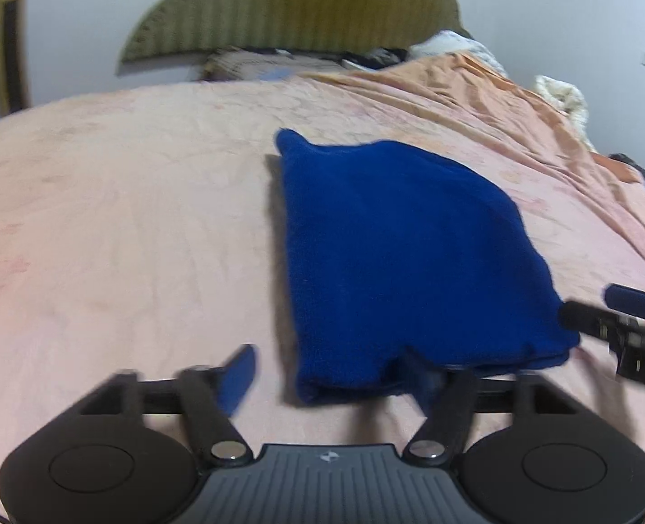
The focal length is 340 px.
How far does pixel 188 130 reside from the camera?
0.400 meters

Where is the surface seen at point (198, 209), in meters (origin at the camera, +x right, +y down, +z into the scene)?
(-0.102, -0.044, 0.263)

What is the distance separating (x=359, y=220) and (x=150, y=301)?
0.139 metres

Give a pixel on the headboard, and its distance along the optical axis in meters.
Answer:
(287, 10), 1.171 meters

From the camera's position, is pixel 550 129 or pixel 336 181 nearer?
pixel 336 181

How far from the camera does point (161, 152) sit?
1.125ft

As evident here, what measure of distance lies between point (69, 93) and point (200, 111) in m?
1.094

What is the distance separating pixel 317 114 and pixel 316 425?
47.5cm

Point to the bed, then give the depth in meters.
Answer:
(120, 222), 0.236 meters

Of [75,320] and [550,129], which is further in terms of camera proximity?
[550,129]

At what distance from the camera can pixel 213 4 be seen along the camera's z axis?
1019 millimetres

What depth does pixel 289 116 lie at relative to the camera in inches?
18.92

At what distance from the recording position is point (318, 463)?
0.058 meters

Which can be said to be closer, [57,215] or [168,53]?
[57,215]

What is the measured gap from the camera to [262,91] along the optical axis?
1.901 ft

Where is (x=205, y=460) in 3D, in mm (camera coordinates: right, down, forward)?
(-24, 40, 57)

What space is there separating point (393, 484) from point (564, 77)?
2.296 metres

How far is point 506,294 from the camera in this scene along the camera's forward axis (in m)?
0.197

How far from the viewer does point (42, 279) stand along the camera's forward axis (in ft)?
0.583
